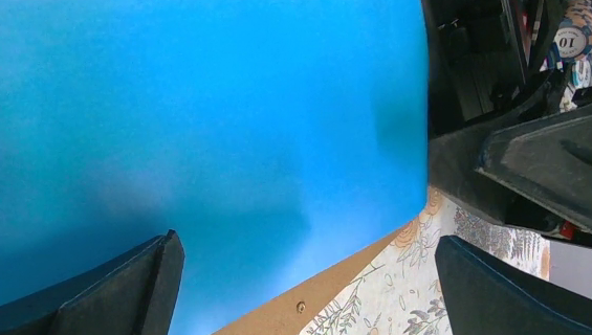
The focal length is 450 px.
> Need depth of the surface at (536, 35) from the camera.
32.0cm
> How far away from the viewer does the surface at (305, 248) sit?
20.0cm
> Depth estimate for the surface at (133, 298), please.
11.1cm
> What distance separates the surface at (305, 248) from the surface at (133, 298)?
10.0cm
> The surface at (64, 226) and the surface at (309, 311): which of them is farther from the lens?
the surface at (309, 311)
